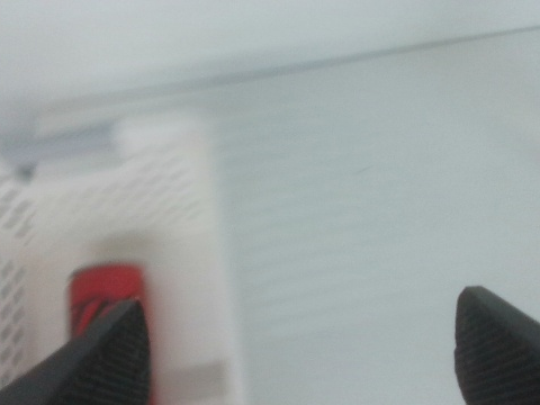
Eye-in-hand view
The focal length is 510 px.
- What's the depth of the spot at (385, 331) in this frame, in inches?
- The spot at (385, 331) is at a depth of 15.2 inches.
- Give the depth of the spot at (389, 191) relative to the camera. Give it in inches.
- The camera depth at the spot at (389, 191) is 17.0 inches.
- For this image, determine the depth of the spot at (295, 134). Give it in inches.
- Seen from the camera, the spot at (295, 134) lies at a depth of 18.3 inches.
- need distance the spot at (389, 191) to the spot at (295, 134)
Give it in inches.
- The direct distance between the spot at (389, 191) and the spot at (295, 134) works out to 4.0 inches.
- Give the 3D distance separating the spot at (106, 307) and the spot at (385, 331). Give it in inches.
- Taking depth into account, the spot at (106, 307) and the spot at (385, 331) are 8.0 inches apart.
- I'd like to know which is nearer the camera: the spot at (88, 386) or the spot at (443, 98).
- Checking the spot at (88, 386) against the spot at (443, 98), the one with less depth is the spot at (88, 386).
